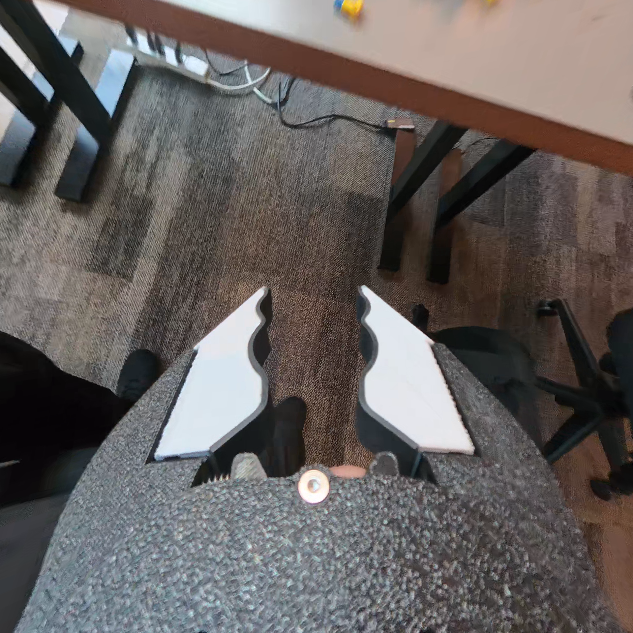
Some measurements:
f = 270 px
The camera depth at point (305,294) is 90 centimeters.
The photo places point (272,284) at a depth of 89 centimeters.
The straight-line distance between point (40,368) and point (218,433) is 49 centimeters.
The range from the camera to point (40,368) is 38 centimeters.
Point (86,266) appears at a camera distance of 82 centimeters.
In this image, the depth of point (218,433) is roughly 6 centimeters.
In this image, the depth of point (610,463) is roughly 80 centimeters.
